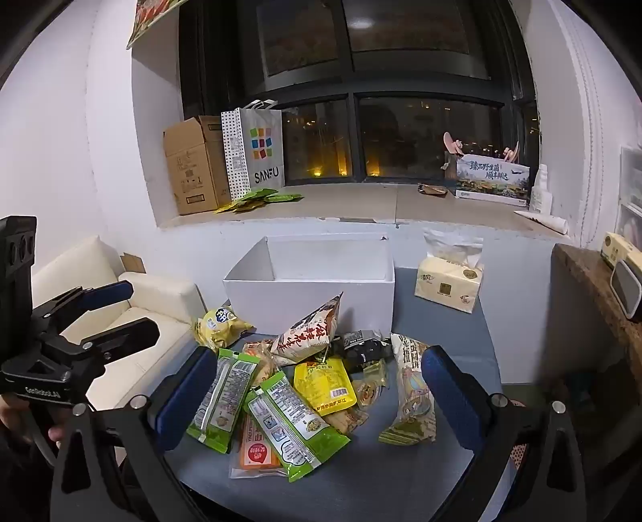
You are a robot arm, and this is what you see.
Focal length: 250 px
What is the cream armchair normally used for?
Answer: It is used for sitting on.
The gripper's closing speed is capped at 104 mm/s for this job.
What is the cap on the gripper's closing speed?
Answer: 104 mm/s
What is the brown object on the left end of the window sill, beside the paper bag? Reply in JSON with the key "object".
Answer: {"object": "cardboard box"}
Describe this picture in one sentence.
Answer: Black robot arms and grippers surround a small table holding a pile of colourful snack packets and an open white box, with a cream armchair and a dark window behind.
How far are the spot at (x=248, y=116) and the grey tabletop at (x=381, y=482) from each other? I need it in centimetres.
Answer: roughly 112 cm
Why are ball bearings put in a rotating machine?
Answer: They reduce friction between the moving parts so that they turn smoothly.
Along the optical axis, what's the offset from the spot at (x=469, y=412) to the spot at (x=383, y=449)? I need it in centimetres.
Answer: roughly 18 cm
